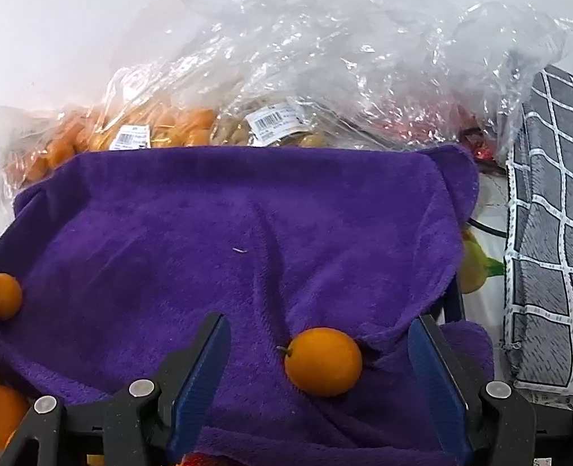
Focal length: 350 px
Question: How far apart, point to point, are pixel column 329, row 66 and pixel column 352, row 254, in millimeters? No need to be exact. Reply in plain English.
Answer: I'd say 189 millimeters.

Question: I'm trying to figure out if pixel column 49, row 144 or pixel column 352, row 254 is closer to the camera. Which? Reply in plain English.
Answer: Pixel column 352, row 254 is in front.

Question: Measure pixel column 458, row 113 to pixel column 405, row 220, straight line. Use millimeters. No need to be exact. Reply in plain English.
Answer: Looks like 108 millimeters.

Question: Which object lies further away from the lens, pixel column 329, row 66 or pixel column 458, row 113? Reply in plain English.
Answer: That would be pixel column 329, row 66.

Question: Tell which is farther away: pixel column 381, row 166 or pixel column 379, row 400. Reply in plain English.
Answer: The more distant is pixel column 381, row 166.

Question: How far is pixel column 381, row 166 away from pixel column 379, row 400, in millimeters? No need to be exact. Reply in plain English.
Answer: Roughly 160 millimeters.

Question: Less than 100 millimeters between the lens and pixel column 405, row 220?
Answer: nope

